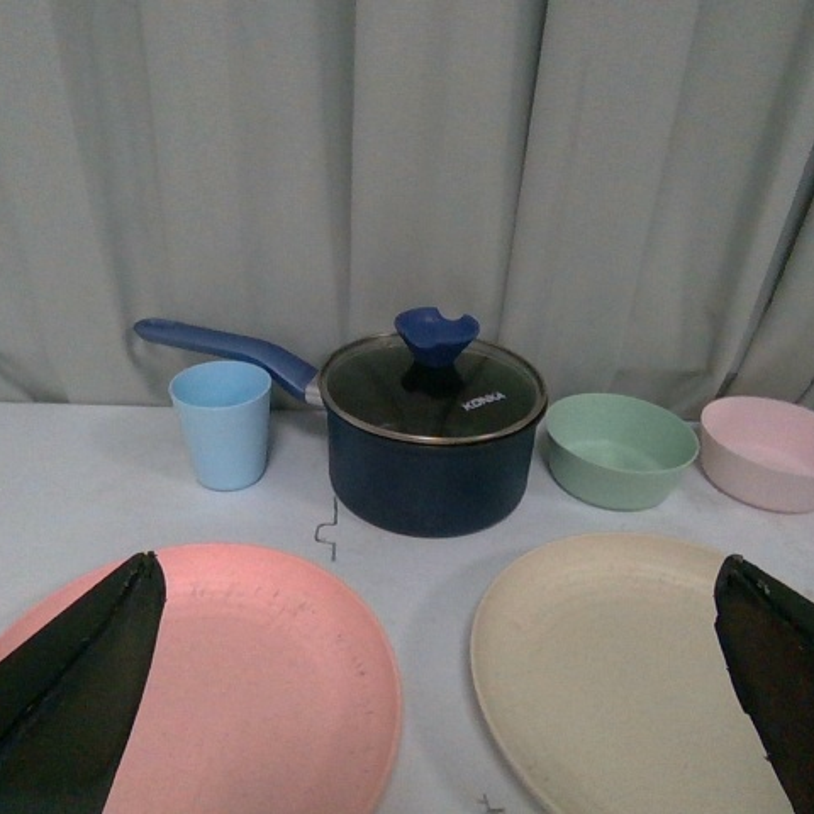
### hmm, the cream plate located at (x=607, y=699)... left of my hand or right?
Right.

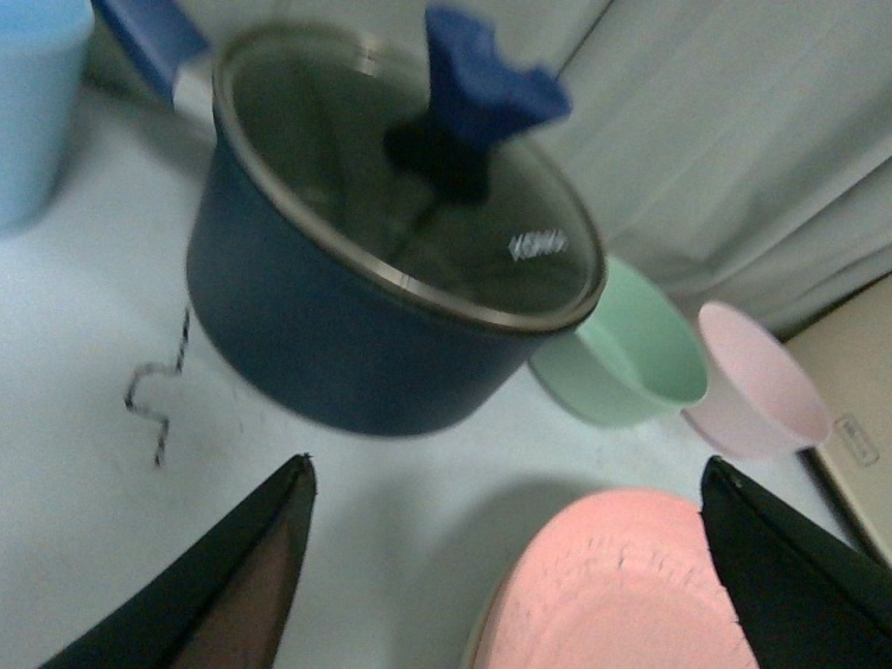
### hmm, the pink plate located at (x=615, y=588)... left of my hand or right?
Right.

